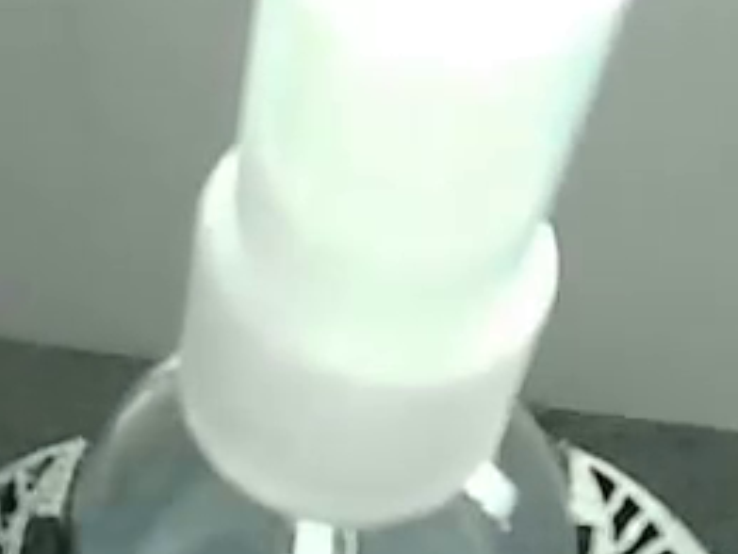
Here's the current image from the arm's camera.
Between pixel (97, 97) and pixel (230, 532), the lens is nearest to pixel (230, 532).
The straight-line distance between pixel (598, 244) and pixel (97, 97) is 243 millimetres.
The distance from the camera to pixel (123, 60) exceeds that to pixel (657, 544) by 454 millimetres.
Between pixel (598, 244) and pixel (448, 428), the lens is nearest to pixel (448, 428).
